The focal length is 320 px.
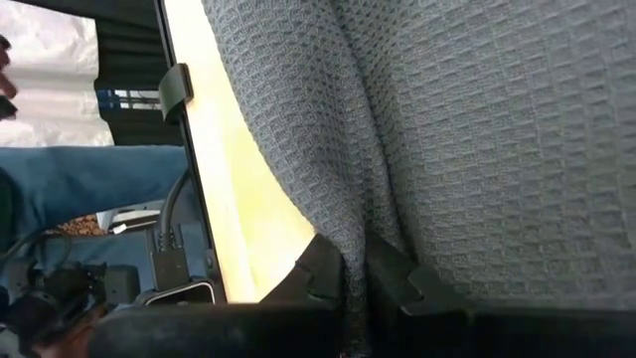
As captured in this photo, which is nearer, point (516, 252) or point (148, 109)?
point (516, 252)

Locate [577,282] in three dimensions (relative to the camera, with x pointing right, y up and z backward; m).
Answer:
(0.064, -0.025, -0.078)

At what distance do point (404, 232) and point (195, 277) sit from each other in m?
0.17

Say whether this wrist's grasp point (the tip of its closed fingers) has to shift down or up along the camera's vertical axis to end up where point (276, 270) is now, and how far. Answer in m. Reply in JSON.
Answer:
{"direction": "down", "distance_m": 0.030}

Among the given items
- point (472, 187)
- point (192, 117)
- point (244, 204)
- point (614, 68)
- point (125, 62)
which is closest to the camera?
point (614, 68)

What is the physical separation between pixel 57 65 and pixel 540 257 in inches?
88.91

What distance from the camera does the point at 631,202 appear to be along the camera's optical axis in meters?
0.07

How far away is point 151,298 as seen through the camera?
0.20 metres

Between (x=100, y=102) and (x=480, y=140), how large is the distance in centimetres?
241.3

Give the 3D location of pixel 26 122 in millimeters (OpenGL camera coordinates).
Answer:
(-1444, 292, -1581)

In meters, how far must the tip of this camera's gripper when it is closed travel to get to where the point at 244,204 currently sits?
0.10

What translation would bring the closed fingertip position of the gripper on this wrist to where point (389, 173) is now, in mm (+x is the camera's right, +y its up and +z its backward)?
(14, 21, -2)

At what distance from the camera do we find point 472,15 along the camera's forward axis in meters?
0.09

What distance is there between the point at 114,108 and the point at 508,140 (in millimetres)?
2424

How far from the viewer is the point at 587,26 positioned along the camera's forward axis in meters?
0.07

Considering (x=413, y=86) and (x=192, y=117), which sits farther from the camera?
(x=192, y=117)

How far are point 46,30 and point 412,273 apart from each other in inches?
88.10

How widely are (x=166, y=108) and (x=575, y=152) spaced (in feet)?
0.81

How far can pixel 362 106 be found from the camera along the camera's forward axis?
105 mm

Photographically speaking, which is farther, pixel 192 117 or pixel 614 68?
pixel 192 117

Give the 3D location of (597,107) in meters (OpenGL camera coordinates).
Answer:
(0.063, 0.016, -0.071)

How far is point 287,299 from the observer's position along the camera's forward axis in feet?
0.19

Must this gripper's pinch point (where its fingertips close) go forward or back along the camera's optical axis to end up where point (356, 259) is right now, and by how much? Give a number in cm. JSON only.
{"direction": "back", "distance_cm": 2.7}

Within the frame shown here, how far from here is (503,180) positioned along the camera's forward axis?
0.280 feet

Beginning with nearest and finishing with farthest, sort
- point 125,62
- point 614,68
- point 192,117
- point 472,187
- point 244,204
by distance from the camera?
point 614,68
point 472,187
point 244,204
point 192,117
point 125,62

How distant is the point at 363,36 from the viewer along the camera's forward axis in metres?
0.11

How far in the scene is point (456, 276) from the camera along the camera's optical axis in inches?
3.84
